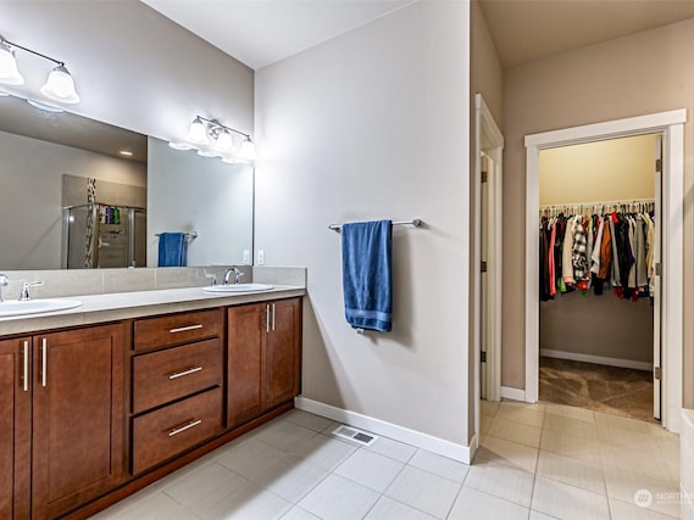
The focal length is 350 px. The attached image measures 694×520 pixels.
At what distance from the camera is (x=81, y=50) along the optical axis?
1.83 m

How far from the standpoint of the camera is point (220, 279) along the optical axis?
263 centimetres

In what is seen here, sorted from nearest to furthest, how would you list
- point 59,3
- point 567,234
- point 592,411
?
point 59,3
point 592,411
point 567,234

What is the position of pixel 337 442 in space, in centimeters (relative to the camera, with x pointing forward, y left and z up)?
(210, 6, -111)

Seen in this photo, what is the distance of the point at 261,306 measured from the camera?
220 cm

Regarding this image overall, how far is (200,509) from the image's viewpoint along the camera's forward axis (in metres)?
1.49

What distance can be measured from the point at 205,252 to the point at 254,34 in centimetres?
158

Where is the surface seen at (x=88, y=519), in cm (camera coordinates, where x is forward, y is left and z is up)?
(140, 108, -108)

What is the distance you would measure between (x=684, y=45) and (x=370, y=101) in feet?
6.86

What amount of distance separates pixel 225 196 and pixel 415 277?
1599mm

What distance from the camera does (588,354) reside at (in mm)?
3887

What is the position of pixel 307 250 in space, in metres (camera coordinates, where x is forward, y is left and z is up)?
(2.53, 0.29, 0.07)

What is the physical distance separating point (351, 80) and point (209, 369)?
6.66ft

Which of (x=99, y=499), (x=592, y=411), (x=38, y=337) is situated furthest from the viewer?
(x=592, y=411)

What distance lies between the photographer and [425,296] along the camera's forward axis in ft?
6.76

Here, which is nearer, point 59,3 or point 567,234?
point 59,3

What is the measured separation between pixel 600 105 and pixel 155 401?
3.44 m

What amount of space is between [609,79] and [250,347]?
3.13 meters

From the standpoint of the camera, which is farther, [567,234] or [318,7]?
[567,234]

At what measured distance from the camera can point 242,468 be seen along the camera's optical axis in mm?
1803

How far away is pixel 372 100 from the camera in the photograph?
2252mm

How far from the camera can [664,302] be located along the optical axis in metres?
2.40

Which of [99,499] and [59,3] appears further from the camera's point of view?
[59,3]
